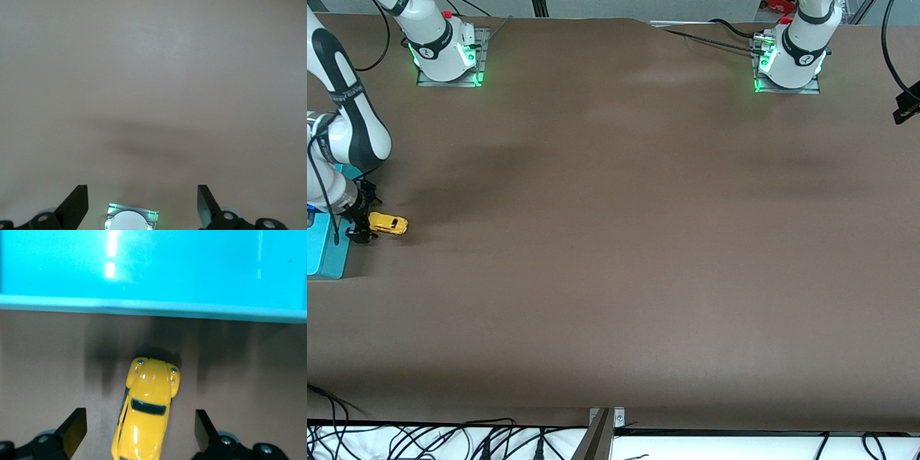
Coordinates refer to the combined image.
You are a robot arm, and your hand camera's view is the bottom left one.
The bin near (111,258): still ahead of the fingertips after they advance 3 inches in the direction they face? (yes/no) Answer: No
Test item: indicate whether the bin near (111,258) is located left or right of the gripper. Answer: Left
